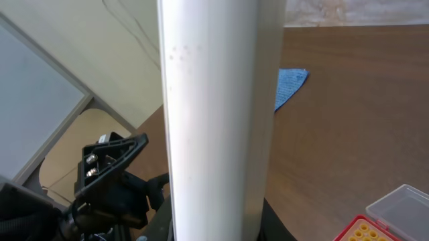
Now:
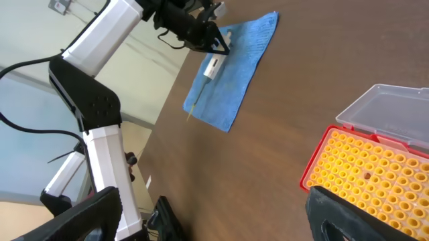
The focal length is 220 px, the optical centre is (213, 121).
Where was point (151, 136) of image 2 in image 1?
hidden
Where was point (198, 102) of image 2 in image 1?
hidden
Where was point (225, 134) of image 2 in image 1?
hidden
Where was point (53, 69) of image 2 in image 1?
moved
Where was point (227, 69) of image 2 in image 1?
hidden
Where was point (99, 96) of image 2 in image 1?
moved
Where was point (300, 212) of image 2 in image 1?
out of view
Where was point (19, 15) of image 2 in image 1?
out of view
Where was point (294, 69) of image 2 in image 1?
[314, 133]
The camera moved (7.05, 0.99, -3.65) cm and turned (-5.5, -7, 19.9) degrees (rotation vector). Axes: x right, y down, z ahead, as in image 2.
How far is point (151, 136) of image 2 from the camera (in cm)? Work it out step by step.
Match in image 1: hidden, so can't triangulate
Depth ≈ 91.5 cm
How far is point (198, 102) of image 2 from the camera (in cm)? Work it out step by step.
Match in image 1: hidden, so can't triangulate
Depth ≈ 66.9 cm
